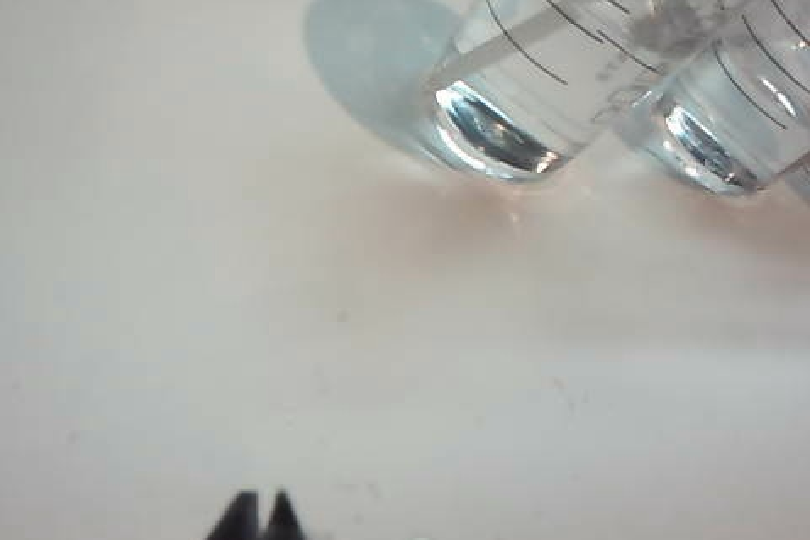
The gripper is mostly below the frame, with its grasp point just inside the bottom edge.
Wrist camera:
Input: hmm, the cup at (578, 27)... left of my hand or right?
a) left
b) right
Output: b)
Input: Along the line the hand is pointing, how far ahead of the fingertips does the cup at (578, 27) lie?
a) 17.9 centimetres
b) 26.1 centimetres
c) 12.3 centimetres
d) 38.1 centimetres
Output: a)
